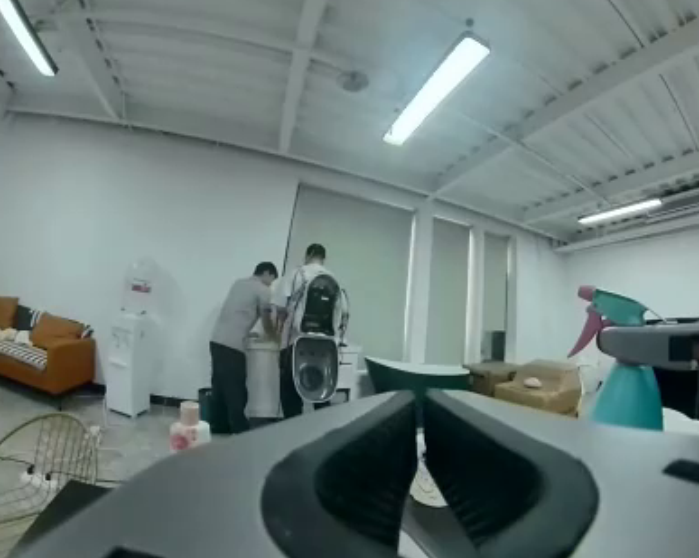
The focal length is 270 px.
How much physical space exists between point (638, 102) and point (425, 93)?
5.896 feet

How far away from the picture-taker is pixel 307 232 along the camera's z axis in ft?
10.132

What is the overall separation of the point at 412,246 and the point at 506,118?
1.940m

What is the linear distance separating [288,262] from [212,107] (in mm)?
1789

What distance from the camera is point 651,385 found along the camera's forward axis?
125 millimetres

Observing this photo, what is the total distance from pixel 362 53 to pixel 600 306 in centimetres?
211.5

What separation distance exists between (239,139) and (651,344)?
127.81 inches

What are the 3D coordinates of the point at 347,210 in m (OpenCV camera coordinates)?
(-0.036, -0.825, 3.239)

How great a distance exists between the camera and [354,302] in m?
3.210

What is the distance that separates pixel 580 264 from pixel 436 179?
3.162m

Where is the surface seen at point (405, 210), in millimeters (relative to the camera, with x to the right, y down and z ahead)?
(725, -910, 3464)

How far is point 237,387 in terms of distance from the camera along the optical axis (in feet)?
6.824

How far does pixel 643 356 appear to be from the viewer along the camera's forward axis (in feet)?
0.405

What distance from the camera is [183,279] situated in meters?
2.615

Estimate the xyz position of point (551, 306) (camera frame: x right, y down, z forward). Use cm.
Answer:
(344.5, 55.4, 388.7)

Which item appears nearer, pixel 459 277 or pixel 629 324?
pixel 629 324

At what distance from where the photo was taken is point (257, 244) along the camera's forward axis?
9.389ft

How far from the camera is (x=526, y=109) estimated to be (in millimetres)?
1664

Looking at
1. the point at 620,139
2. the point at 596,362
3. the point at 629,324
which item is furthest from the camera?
the point at 596,362

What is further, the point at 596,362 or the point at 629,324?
the point at 596,362

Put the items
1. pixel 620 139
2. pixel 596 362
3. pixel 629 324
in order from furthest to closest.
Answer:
pixel 596 362 > pixel 620 139 > pixel 629 324

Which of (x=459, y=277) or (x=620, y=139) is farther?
(x=459, y=277)

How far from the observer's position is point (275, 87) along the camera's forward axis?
2.032 metres
